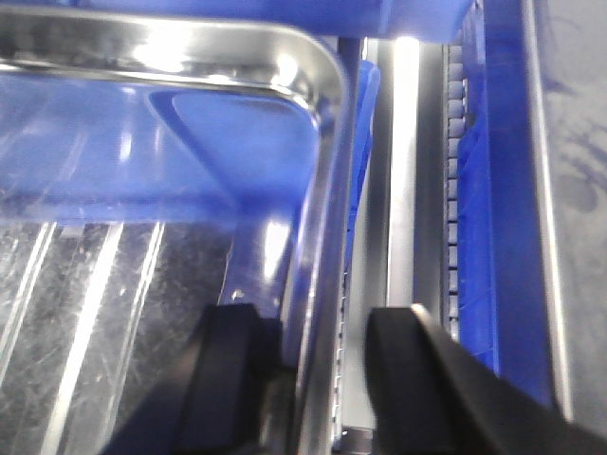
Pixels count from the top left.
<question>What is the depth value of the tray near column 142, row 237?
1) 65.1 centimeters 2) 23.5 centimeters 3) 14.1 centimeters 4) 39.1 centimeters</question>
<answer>2</answer>
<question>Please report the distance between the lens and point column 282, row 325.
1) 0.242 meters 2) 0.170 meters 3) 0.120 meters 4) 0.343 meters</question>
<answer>3</answer>
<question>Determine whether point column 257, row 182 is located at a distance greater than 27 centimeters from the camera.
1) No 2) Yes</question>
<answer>1</answer>
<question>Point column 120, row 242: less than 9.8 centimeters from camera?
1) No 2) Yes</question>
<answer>1</answer>
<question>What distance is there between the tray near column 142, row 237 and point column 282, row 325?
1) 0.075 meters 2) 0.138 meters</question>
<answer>2</answer>
